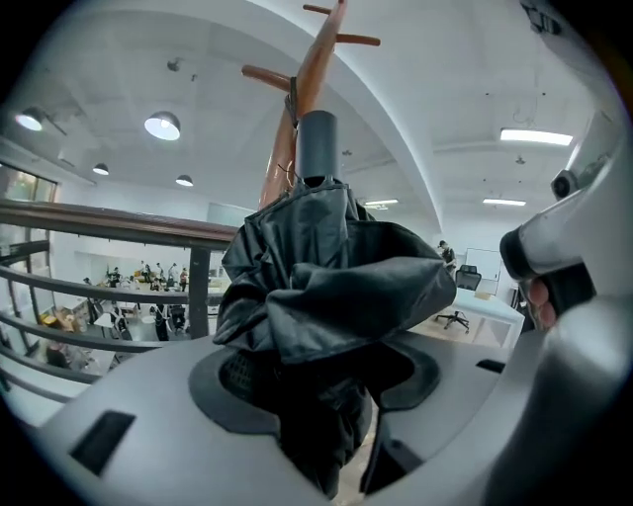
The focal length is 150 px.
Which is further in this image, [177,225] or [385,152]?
[385,152]

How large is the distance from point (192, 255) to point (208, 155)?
5161 mm

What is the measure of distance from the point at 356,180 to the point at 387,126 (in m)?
3.354

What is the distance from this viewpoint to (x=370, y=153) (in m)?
2.916

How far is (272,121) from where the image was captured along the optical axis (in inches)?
98.00

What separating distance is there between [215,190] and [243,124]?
108.19 inches

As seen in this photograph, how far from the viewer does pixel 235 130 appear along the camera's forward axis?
109.00 inches

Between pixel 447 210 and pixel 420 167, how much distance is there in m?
3.779

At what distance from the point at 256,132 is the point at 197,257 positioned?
156.15 inches

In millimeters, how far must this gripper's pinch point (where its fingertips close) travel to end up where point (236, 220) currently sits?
6420

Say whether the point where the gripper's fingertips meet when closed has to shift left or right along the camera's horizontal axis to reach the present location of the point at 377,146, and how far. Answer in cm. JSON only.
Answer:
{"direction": "right", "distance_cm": 128.2}

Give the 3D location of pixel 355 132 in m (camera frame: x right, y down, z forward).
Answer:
(0.765, -2.308, 2.396)

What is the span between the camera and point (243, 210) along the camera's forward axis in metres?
5.691

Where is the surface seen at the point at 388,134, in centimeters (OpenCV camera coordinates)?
(71.2, -115.6, 116.7)

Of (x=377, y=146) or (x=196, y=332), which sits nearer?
(x=196, y=332)

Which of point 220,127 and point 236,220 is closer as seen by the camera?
point 220,127

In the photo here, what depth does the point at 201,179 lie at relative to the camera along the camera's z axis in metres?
3.845

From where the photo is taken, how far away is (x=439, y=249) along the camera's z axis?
3950 millimetres

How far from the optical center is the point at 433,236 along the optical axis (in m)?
4.249

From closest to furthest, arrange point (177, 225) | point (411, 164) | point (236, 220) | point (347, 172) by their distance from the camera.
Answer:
point (177, 225), point (411, 164), point (347, 172), point (236, 220)

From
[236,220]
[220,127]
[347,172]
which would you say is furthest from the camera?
[236,220]

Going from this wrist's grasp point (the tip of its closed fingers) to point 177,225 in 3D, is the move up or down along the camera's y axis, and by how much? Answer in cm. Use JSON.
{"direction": "up", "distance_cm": 12.6}

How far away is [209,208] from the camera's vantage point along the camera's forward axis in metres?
4.723

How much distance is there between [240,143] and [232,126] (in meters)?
0.695

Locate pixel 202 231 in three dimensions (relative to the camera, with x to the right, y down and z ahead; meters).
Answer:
(-0.339, -0.059, 0.380)

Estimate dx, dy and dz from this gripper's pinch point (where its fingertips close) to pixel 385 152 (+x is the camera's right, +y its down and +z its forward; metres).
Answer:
(1.510, -2.232, 2.646)

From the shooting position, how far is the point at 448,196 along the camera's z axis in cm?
369.6
